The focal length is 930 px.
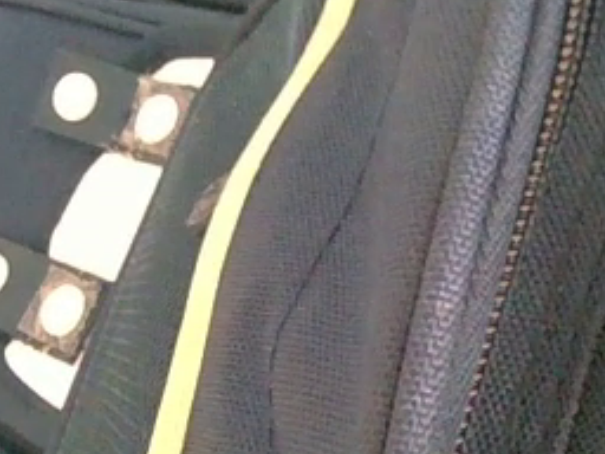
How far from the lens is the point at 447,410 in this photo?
0.294 ft

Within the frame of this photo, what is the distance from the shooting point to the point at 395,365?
0.09 meters

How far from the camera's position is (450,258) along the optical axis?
93 millimetres

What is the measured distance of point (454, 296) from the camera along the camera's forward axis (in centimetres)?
9.2

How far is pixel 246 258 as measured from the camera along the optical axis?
0.424ft

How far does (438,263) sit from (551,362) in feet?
0.06

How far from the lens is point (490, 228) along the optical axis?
9.5cm

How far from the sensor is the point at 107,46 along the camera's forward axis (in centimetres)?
29.9

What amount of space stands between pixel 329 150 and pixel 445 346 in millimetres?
43

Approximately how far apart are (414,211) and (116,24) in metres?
0.22

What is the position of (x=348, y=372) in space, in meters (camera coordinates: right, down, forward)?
(0.005, 0.016, 0.102)

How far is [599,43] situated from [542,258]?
0.03m

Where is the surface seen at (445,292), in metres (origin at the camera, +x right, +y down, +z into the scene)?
(0.014, 0.007, 0.092)

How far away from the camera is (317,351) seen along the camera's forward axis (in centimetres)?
11.0

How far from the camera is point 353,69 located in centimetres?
12.9

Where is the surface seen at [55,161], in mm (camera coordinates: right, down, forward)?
(-74, -19, 288)
